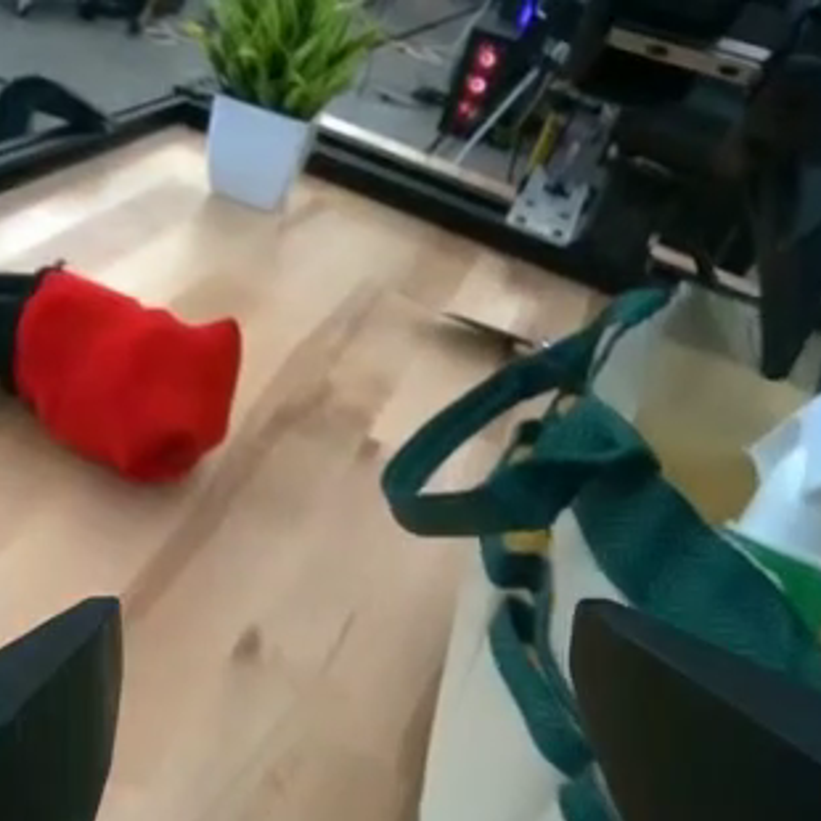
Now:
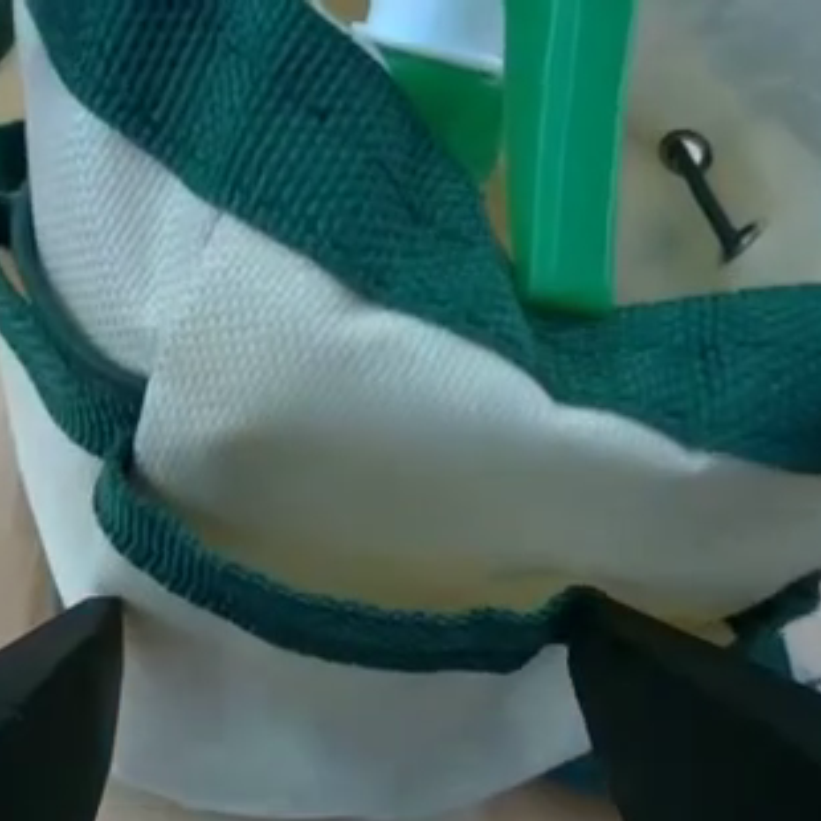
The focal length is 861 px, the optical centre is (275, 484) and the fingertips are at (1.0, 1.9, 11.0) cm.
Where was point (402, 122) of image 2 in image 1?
[788, 617]
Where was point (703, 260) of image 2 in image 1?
out of view
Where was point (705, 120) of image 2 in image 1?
out of view
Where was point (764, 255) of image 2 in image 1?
out of view
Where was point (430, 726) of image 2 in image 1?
out of view
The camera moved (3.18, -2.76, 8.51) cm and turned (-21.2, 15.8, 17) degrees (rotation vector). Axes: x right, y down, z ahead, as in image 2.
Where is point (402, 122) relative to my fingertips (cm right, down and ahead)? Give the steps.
Match in image 1: (788, 617)
Lens distortion: too large to triangulate
Estimated depth ≈ 7.2 cm
Right of the camera = (x − centre x) × depth ÷ focal length = (402 − 275) × 7.2 ÷ 861 = 1.1 cm
Down from the camera = (y − centre y) × depth ÷ focal length = (122 − 484) × 7.2 ÷ 861 = -3.0 cm
Offset = (right, down, depth) − fingertips = (1.1, -3.0, 7.2) − (1.0, 1.9, 11.0) = (0.1, -4.9, -3.8) cm
Would closing now pinch that exact spot? no
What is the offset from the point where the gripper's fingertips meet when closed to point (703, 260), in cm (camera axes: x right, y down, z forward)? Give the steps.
Match in image 1: out of view, so can't triangulate
Estimated depth ≈ 14.3 cm
Right of the camera = (x − centre x) × depth ÷ focal length = (703 − 275) × 14.3 ÷ 861 = 7.1 cm
Down from the camera = (y − centre y) × depth ÷ focal length = (260 − 484) × 14.3 ÷ 861 = -3.7 cm
Offset = (right, down, depth) − fingertips = (7.1, -3.7, 14.3) − (1.0, 1.9, 11.0) = (6.1, -5.6, 3.3) cm
Would closing now pinch that exact spot? no
